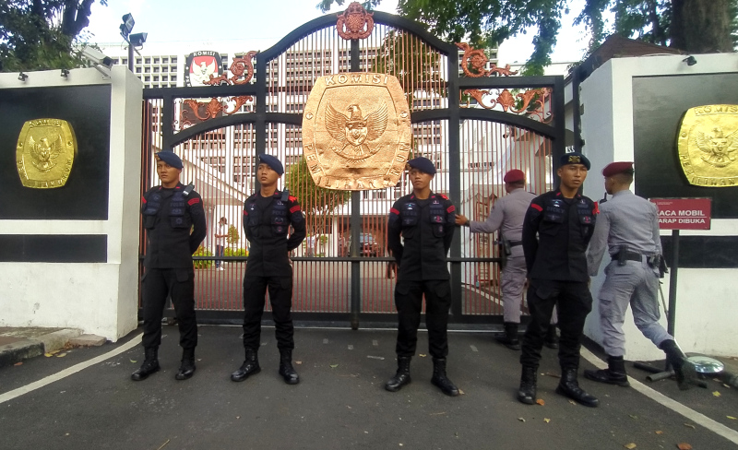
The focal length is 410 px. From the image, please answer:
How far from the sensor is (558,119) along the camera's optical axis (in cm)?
477

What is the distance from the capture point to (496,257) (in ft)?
15.5

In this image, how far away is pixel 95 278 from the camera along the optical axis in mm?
4480

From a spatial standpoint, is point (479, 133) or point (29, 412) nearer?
point (29, 412)

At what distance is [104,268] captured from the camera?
4.48 metres

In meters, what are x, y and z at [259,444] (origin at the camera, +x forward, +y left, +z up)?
(2.44, 0.64, -1.29)

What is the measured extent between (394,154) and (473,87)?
1.22m

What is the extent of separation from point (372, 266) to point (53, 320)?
3.54 meters

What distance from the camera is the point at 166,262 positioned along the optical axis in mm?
3480

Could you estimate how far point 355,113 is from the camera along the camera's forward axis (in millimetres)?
4816

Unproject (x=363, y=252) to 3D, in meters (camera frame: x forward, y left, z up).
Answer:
(4.84, 0.07, -0.32)

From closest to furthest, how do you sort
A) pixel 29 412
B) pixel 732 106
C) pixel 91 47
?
pixel 29 412
pixel 732 106
pixel 91 47

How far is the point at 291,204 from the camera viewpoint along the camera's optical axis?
3492 mm

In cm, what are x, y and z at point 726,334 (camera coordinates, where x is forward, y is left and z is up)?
(405, -349, -107)

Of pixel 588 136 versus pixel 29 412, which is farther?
pixel 588 136

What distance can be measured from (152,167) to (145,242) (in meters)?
0.97

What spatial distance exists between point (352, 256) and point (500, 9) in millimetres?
5047

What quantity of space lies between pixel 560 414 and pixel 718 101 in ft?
11.9

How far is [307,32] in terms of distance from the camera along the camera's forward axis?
4945 millimetres

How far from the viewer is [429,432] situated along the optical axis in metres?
2.61

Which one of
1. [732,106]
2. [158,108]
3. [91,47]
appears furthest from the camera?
[91,47]

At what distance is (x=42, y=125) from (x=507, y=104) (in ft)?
17.5
